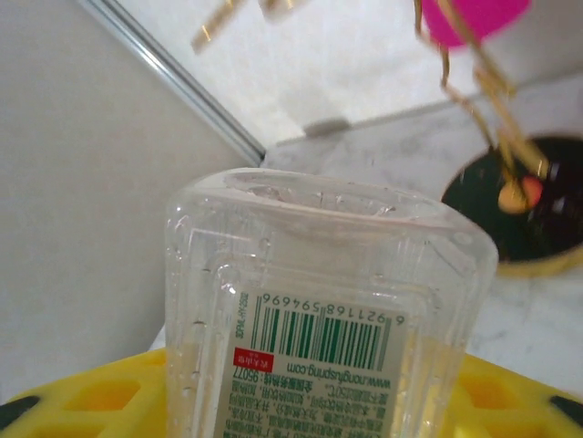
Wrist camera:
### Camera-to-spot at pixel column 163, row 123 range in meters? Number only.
0.754

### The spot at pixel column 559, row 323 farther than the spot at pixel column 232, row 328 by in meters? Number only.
0.210

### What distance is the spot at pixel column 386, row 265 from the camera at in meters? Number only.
0.062

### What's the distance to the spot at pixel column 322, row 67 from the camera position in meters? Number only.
0.566

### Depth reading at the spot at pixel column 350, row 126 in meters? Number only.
0.652

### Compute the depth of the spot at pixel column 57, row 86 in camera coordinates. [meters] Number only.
0.628

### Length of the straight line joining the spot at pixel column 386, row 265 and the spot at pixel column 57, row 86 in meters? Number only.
0.752

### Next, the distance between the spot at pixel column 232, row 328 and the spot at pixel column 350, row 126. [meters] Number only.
0.631

